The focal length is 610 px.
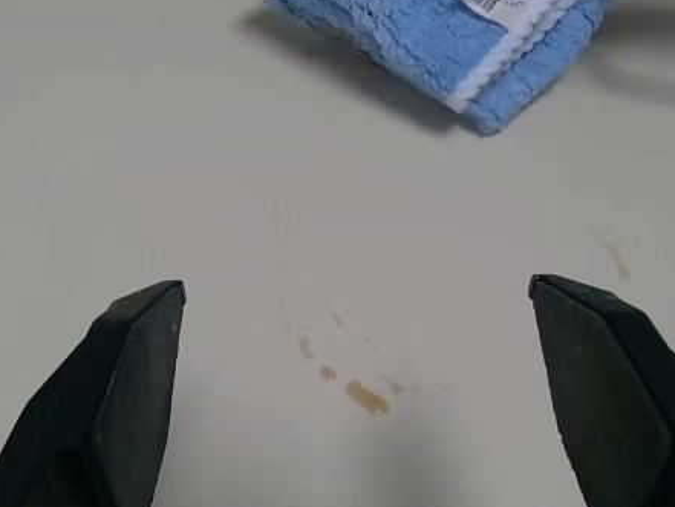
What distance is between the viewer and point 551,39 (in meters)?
0.304

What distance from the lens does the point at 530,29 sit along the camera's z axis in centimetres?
29.0

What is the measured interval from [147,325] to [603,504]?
0.077 meters

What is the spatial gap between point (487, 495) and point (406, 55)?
0.635 ft

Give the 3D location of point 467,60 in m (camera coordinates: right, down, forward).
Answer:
(0.060, -0.089, 0.283)

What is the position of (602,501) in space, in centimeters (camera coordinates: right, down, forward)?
(3.9, 3.7, 8.9)

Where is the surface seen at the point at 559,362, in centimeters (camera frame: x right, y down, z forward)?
(3.9, 1.9, 10.7)

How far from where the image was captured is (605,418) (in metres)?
0.090

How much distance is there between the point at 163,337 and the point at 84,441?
3.5cm

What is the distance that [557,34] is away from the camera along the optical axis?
30.4 centimetres

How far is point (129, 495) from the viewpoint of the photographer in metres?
0.085

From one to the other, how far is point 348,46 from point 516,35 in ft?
0.323

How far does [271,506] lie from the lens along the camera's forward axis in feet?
0.561

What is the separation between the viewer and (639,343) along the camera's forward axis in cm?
8.8

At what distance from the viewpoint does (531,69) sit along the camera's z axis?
0.987 ft

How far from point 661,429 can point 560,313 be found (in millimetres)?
33

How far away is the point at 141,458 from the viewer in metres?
0.093
